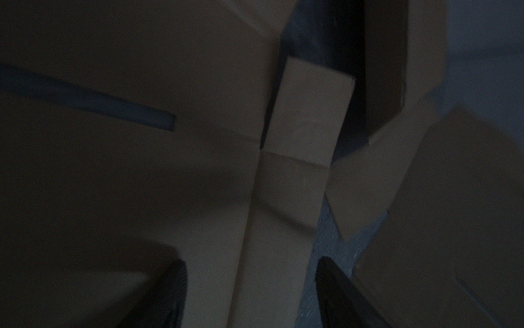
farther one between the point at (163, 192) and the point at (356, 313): the point at (163, 192)
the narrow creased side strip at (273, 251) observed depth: 13 cm
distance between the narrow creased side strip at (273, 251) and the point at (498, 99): 79 cm
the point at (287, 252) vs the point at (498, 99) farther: the point at (498, 99)
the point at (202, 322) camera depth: 11 cm
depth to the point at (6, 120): 5 cm
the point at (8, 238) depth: 6 cm
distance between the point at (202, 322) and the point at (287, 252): 6 cm
